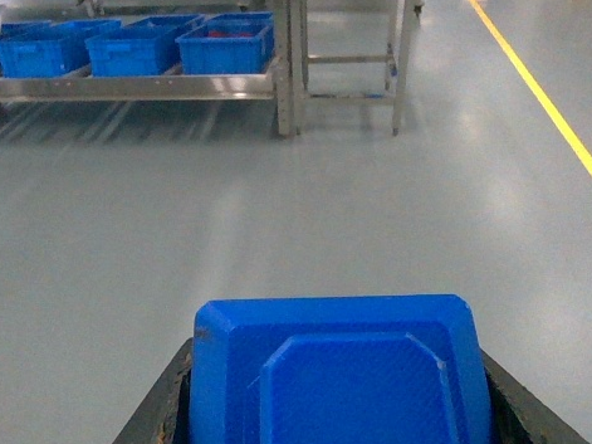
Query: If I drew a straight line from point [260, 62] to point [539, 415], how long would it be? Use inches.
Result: 88.6 inches
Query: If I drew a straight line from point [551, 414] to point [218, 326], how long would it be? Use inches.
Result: 2.0 inches
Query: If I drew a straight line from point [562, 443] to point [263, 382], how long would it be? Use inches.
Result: 1.6 inches
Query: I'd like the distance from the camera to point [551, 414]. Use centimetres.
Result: 7.2 centimetres
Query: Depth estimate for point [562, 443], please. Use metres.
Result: 0.069 metres
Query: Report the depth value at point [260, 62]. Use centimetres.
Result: 219.9 centimetres
